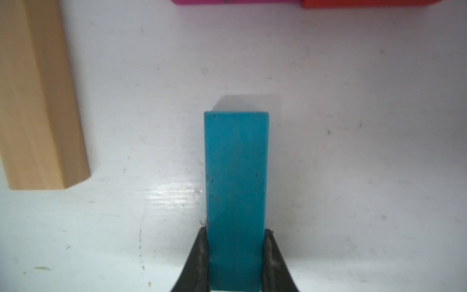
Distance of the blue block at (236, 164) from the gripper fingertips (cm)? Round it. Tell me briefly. 5 cm in a straight line.
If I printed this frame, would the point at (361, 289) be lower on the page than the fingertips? Yes.
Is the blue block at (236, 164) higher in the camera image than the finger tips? Yes.
